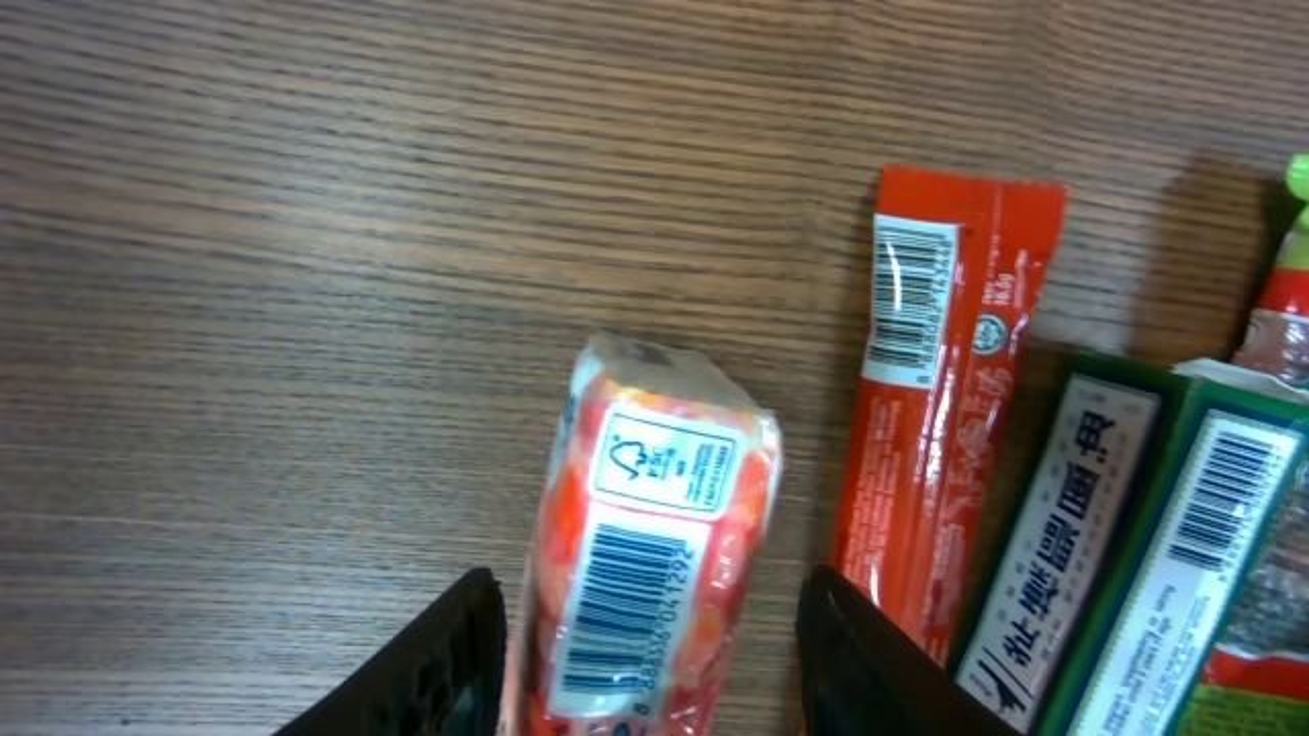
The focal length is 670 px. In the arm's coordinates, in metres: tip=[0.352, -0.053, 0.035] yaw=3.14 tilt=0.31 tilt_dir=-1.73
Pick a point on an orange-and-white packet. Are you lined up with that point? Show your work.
Orange-and-white packet: pixel (655, 491)
Spot straight below the gripper: (649, 604)
Gap right in the image ~ 0.000 m
Gap up in the image ~ 0.019 m
Image right, in the arm's axes = (cos(yaw), sin(yaw)) = (cos(3.14), sin(3.14)) = (-1.000, 0.002)
Image up, in the arm's axes = (-sin(yaw), cos(yaw)) = (-0.002, -1.000)
Move = gap right * image right + gap up * image up = 0.000 * (-1.000, 0.002) + 0.019 * (-0.002, -1.000) = (0.000, -0.019) m
New position = tip + move = (0.352, -0.053) + (0.000, -0.019) = (0.352, -0.072) m
Length of the move = sqrt(0.000**2 + (-0.019)**2) = 0.019 m
Lined up (within 0.02 m)? 0.019 < 0.02, so yes
